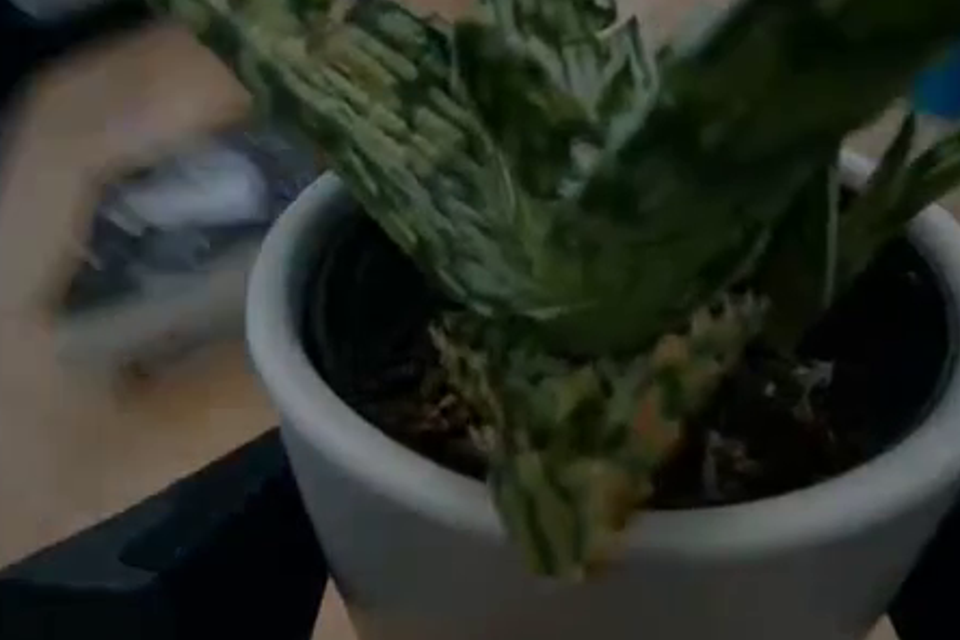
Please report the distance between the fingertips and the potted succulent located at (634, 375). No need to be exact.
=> 6 cm
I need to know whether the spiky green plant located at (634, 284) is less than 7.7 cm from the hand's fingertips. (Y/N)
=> Y
